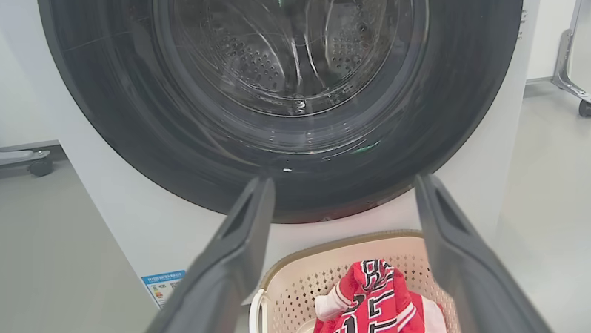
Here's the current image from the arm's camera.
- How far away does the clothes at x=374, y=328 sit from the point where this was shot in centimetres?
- 40.8 cm
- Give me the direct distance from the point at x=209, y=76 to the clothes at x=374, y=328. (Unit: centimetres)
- 34.4 cm
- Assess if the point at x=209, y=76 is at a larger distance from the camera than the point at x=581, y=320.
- No
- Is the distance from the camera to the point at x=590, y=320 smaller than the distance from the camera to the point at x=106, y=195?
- No
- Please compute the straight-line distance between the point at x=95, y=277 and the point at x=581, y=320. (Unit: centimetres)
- 83.0 cm
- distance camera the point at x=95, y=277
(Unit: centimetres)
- 68.3 cm
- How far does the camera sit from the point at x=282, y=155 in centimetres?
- 46.5 cm
